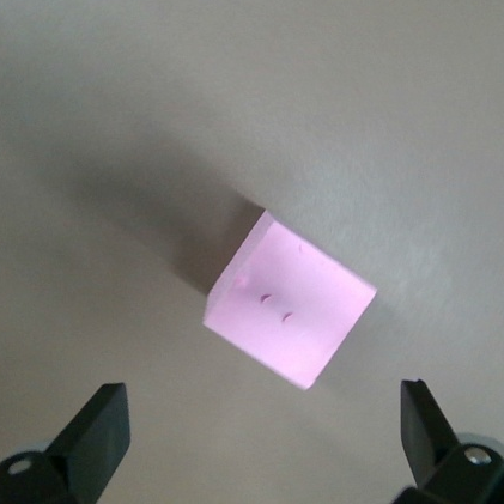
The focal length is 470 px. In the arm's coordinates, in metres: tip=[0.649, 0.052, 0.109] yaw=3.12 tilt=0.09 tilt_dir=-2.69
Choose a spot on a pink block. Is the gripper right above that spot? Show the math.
Pink block: pixel (286, 303)
Spot straight below the gripper: (263, 335)
Gap right in the image ~ 0.012 m
Gap up in the image ~ 0.015 m
Image right, in the arm's axes = (cos(yaw), sin(yaw)) = (cos(3.12), sin(3.12)) = (-1.000, 0.022)
Image up, in the arm's axes = (-sin(yaw), cos(yaw)) = (-0.022, -1.000)
Move = gap right * image right + gap up * image up = 0.012 * (-1.000, 0.022) + 0.015 * (-0.022, -1.000) = (-0.012, -0.015) m
New position = tip + move = (0.649, 0.052) + (-0.012, -0.015) = (0.637, 0.037) m
Distance to move = sqrt((-0.012)**2 + (-0.015)**2) = 0.019 m
Lined up (within 0.02 m)? 0.019 < 0.02, so yes
